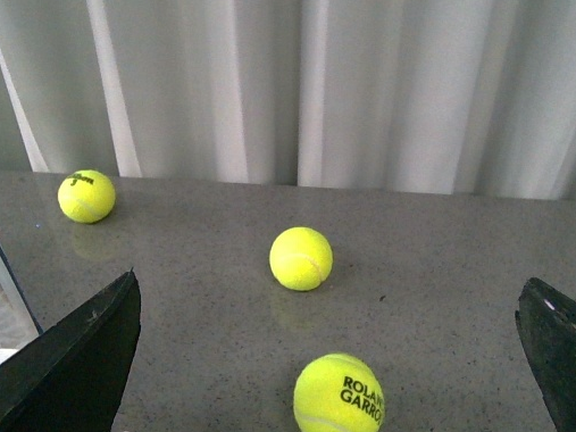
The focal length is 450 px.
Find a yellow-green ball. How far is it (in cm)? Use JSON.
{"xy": [337, 391], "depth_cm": 31.8}
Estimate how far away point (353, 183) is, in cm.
70.0
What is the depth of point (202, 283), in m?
0.502
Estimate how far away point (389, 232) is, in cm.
59.0
